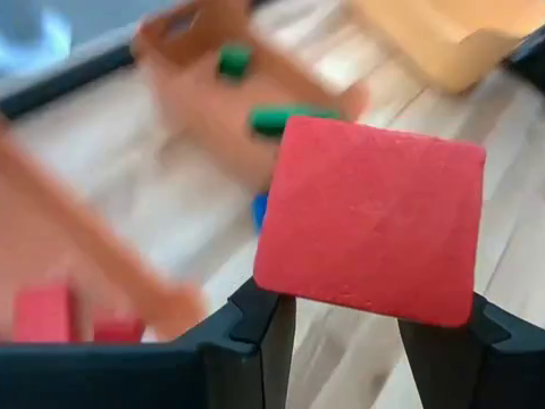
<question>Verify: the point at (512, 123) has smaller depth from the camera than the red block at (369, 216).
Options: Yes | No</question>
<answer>No</answer>
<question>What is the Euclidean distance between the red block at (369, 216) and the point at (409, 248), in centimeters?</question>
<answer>0.9 cm</answer>
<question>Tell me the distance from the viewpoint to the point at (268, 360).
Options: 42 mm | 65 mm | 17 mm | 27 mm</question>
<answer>65 mm</answer>
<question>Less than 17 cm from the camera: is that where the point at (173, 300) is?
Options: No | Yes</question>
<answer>No</answer>
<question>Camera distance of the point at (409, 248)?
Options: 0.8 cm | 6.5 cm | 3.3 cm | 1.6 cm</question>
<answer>6.5 cm</answer>
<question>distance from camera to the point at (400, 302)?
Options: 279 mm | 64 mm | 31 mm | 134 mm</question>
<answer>64 mm</answer>
